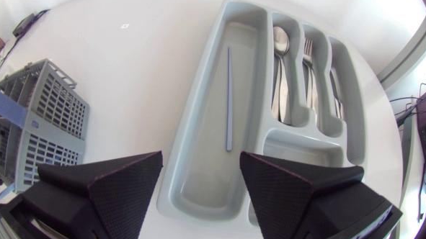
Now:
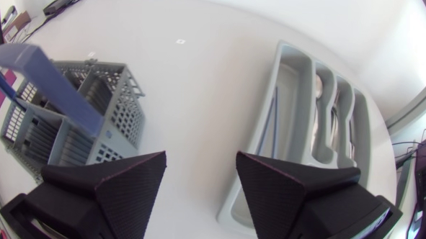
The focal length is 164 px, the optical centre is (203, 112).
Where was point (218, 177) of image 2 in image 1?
hidden
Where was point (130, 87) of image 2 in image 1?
[60, 79]
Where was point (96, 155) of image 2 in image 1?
[27, 146]
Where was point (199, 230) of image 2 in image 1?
[150, 221]
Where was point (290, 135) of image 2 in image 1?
[250, 98]
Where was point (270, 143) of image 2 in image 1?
[224, 109]
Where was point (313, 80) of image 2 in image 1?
[269, 33]
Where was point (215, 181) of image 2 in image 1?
hidden
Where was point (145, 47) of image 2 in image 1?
[93, 40]
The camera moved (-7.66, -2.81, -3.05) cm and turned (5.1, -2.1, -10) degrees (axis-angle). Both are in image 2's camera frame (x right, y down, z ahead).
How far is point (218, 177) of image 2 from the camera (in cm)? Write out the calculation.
In image 1: hidden, so can't triangulate
Depth by eye ≈ 22.2 cm
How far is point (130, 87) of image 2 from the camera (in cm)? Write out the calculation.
In image 1: (60, 79)
Lens distortion: too large to triangulate
Depth by eye ≈ 17.6 cm
